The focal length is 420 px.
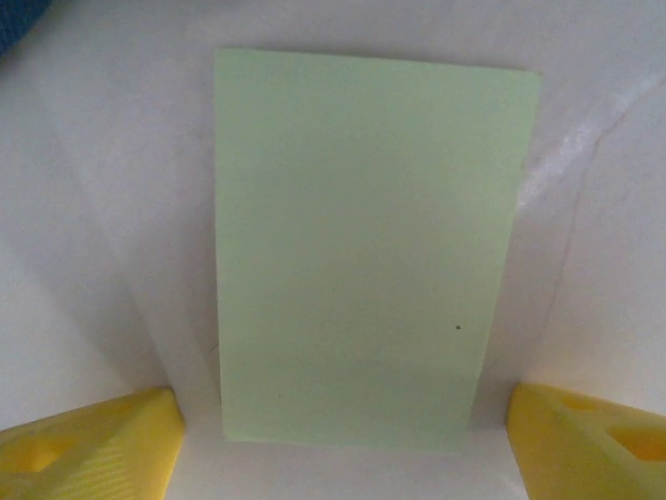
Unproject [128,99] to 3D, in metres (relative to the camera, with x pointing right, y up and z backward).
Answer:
(-0.034, 0.025, -0.070)

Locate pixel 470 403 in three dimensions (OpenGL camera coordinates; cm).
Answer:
(2.8, -3.2, -8.6)

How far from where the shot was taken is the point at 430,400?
0.086 m

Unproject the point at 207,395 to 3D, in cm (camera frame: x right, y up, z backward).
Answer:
(-2.7, -3.2, -9.1)

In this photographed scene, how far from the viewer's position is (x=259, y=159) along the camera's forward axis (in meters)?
0.070

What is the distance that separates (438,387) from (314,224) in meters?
0.042

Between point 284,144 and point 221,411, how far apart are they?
0.183 feet

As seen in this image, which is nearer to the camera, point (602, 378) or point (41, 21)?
point (41, 21)

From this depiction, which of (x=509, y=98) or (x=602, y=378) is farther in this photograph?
(x=602, y=378)

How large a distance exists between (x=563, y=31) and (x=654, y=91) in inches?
0.75

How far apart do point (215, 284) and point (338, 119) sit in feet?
0.128

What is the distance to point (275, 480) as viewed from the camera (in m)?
0.099

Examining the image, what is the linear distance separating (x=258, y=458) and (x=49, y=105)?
83mm

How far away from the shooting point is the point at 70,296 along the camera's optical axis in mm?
83

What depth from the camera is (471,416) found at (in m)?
0.092

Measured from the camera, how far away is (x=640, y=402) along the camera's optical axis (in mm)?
91

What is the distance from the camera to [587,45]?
2.61 inches

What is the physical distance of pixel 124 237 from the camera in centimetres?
7.8

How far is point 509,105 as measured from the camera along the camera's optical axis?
68mm
